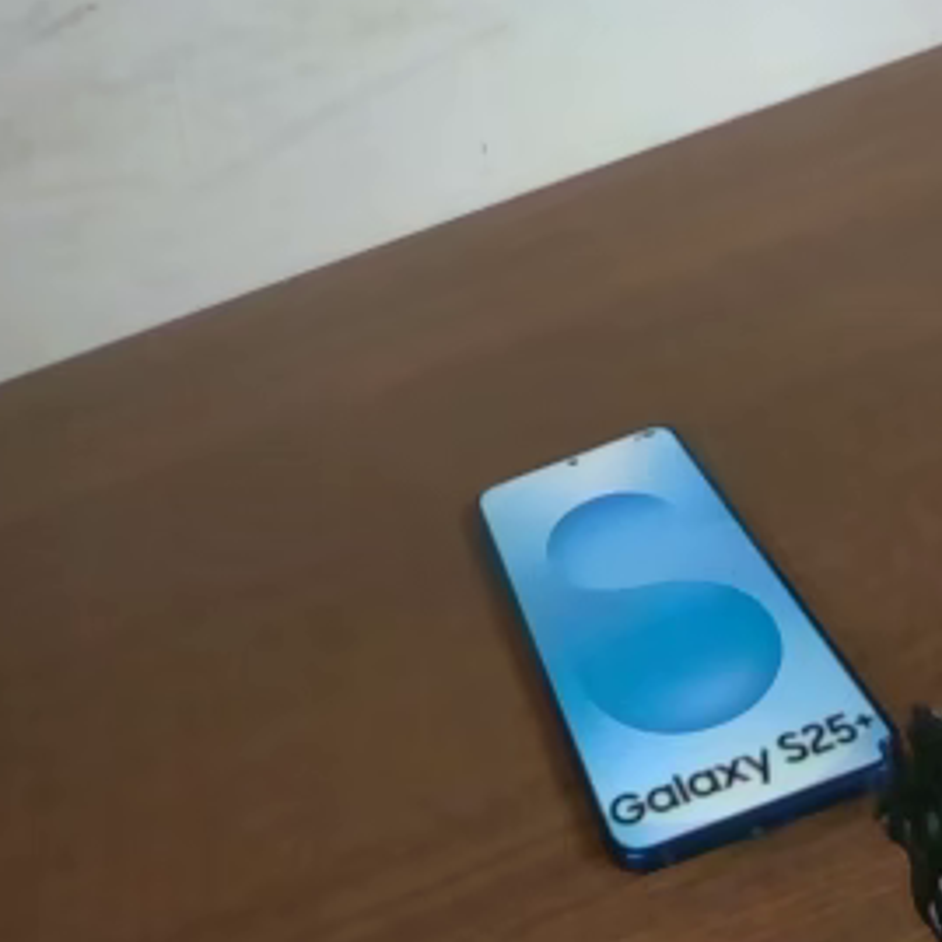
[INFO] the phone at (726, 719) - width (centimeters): 7
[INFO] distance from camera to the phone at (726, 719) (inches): 12
